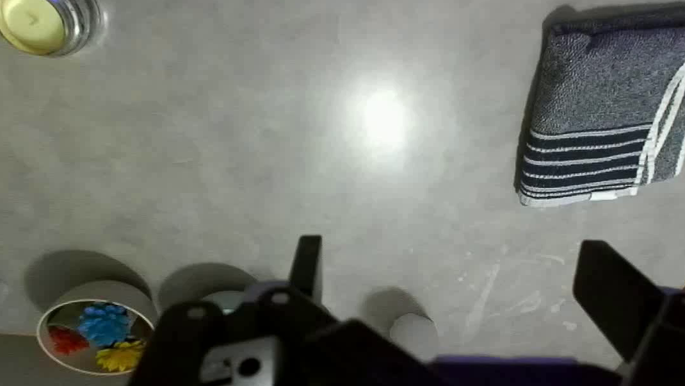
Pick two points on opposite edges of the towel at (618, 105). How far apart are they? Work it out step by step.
Real span: about 25.6 cm
Endpoints: (598, 200), (640, 4)
Apparent span = sqrt((640 - 598)^2 + (200 - 4)^2) = 200 px
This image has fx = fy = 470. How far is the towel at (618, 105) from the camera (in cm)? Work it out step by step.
Depth = focal length * real span / apparent span = 470 * 25.6 / 200 = 60.2 cm
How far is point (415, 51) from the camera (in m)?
0.549
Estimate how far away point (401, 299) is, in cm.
79.3
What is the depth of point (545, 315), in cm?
86.5
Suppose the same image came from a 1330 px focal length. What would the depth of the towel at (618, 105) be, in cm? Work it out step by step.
Depth = focal length * real span / apparent span = 1330 * 25.6 / 200 = 170.2 cm
